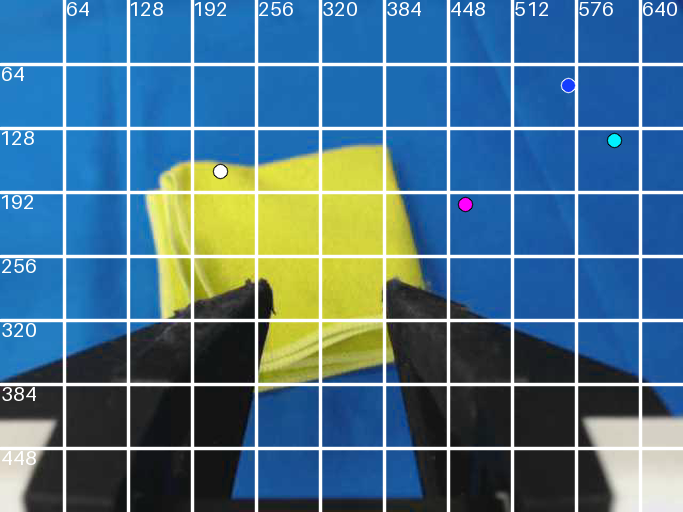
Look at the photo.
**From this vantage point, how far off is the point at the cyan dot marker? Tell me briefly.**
Around 18.8 in.

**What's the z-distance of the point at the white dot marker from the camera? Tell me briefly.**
Its depth is about 17.1 in.

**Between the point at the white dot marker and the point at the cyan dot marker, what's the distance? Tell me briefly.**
Approximately 10.6 in.

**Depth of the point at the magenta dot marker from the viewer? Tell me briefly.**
Looks like 17.5 in.

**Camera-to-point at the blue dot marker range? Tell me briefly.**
It's about 20.1 in away.

